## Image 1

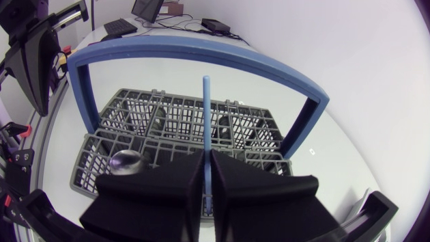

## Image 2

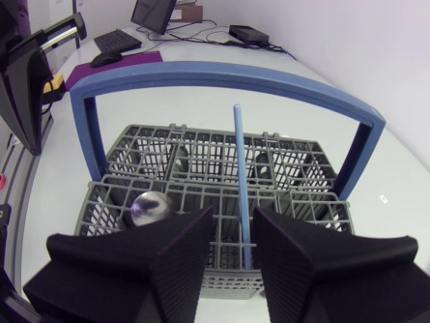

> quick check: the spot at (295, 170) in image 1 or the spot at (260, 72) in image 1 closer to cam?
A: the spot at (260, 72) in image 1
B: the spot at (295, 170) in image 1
A
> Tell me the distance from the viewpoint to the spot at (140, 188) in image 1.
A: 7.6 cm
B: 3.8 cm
B
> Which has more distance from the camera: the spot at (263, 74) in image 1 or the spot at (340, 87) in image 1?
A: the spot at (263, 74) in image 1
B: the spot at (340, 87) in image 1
B
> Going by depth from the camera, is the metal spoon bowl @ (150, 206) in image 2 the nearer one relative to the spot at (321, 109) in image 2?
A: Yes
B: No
A
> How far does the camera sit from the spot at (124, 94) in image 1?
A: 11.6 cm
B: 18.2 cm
B
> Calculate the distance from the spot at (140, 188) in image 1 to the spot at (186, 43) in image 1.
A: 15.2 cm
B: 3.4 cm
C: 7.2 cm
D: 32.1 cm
C
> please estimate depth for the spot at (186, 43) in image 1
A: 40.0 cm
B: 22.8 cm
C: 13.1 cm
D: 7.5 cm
D
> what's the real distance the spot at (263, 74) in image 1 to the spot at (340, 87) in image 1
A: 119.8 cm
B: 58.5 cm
B
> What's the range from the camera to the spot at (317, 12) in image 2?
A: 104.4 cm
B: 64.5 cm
B
